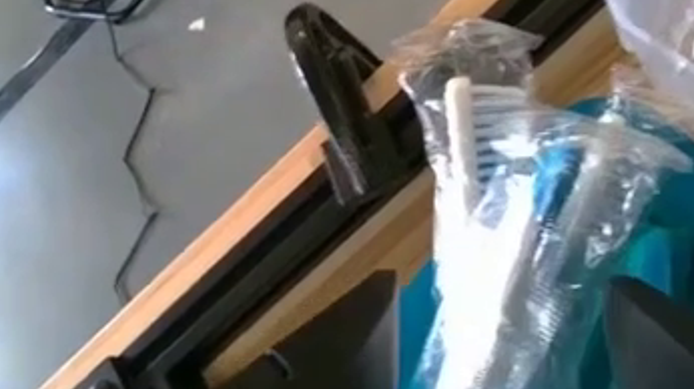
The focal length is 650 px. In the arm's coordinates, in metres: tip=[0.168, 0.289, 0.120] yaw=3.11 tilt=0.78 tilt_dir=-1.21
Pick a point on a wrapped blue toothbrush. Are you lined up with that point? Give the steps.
Wrapped blue toothbrush: pixel (492, 267)
Where the gripper would land if lowered straight down: (542, 338)
Offset right in the image ≈ -0.007 m
Offset up in the image ≈ 0.014 m
Image right, in the arm's axes = (cos(yaw), sin(yaw)) = (cos(3.11), sin(3.11)) = (-1.000, 0.032)
Image up, in the arm's axes = (-sin(yaw), cos(yaw)) = (-0.032, -1.000)
Move = offset right × image right + offset up × image up = -0.007 × (-1.000, 0.032) + 0.014 × (-0.032, -1.000) = (0.007, -0.014) m
Target = tip + move = (0.168, 0.289) + (0.007, -0.014) = (0.175, 0.275) m
Distance to move = √(0.007² + (-0.014)²) = 0.016 m
Lined up (within 0.02 m)? 0.016 < 0.02, so yes
